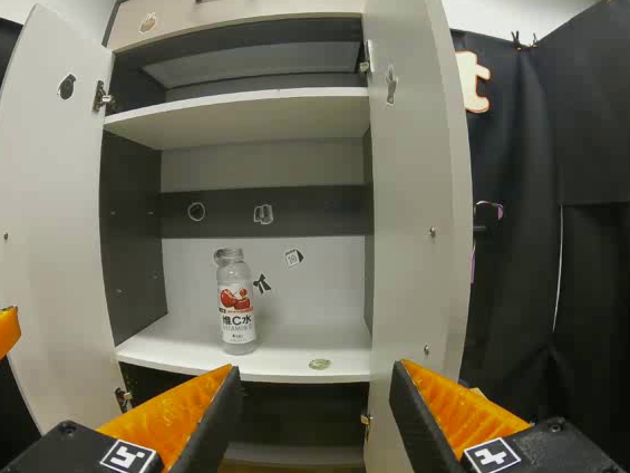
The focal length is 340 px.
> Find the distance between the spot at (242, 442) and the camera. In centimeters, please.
The camera is 56.0cm from the spot at (242, 442).
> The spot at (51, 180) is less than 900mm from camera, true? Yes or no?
Yes
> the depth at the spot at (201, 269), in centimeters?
Somewhere near 80.4cm.
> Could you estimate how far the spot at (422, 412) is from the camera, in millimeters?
99mm, roughly.
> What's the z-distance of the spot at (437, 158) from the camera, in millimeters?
That's 238mm.
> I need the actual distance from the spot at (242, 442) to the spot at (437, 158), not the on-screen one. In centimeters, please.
68.2cm or so.
